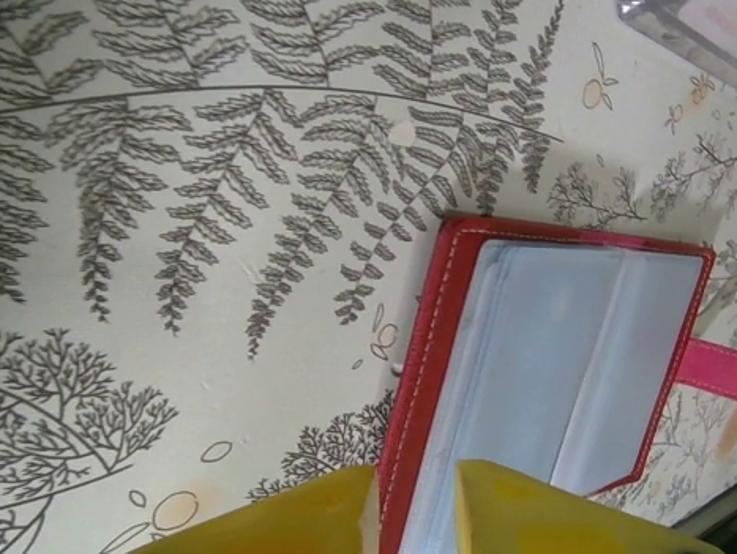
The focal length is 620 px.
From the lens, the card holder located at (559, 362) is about 178 millimeters away.
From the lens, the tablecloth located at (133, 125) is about 96 millimeters away.
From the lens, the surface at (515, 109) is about 148 millimeters away.
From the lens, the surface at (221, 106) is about 103 millimeters away.
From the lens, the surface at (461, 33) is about 129 millimeters away.
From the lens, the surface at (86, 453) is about 109 millimeters away.
